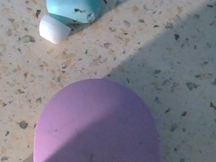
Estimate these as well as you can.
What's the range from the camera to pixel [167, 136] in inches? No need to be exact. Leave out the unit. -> 4
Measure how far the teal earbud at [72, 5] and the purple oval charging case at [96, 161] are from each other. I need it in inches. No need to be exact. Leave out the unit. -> 2
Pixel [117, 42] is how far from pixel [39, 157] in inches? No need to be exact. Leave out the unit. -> 2
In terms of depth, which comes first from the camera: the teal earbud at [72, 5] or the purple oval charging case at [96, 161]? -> purple oval charging case
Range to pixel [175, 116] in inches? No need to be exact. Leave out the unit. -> 4
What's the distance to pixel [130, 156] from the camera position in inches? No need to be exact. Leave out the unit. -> 3
